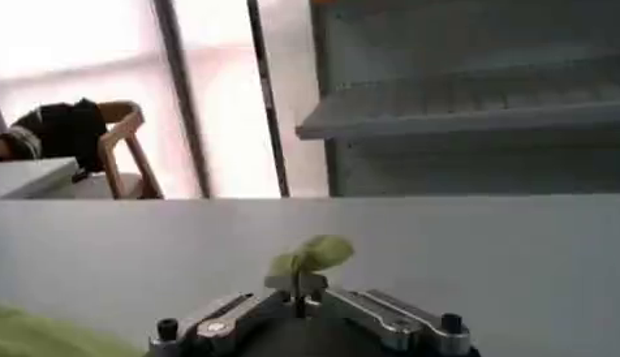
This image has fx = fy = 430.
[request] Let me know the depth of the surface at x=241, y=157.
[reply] Roughly 6.1 feet
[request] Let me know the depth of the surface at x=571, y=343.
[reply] Roughly 0.9 feet
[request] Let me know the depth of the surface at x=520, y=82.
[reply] Roughly 3.6 feet
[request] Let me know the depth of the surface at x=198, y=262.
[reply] Roughly 1.4 feet
